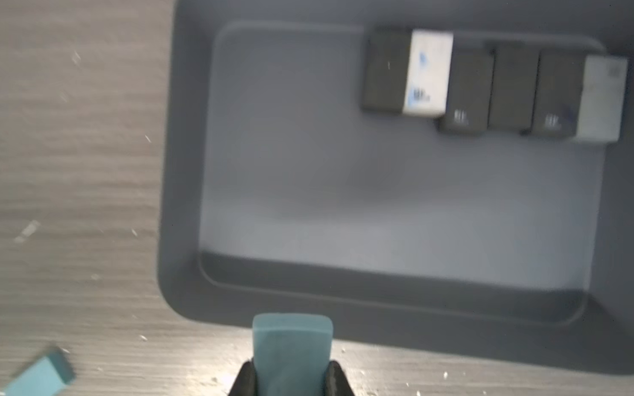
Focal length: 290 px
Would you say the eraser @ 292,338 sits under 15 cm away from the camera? yes
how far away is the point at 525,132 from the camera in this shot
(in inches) Its depth is about 7.2 in.
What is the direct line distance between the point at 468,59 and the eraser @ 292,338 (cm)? It comes to 18.1 cm.
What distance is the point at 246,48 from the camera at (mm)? The camera is 195 mm from the point at 246,48.
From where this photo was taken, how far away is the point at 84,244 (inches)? I'd estimate 7.7 in.
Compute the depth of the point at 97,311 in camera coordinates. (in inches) It's 7.7 in away.
